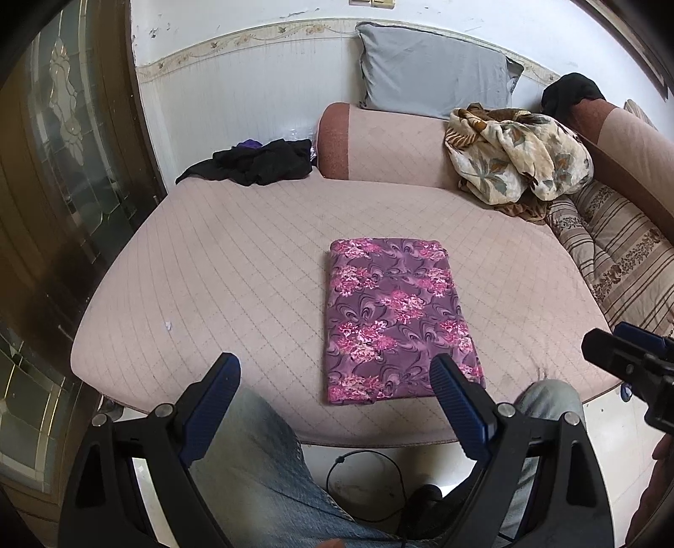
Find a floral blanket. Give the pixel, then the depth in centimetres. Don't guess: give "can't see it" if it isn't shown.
518,156, 54cm
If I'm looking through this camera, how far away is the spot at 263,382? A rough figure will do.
Looks like 34cm.
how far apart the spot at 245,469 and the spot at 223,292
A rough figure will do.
About 32cm, straight-line.
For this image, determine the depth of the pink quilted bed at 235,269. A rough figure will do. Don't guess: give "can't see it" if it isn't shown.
Somewhere near 49cm.
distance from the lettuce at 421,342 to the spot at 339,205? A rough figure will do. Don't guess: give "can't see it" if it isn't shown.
can't see it
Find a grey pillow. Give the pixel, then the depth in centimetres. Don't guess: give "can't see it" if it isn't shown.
429,71, 64cm
